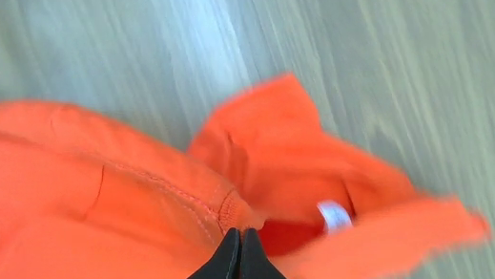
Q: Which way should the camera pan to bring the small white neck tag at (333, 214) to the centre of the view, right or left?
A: right
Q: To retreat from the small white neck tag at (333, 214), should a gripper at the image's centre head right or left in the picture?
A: left
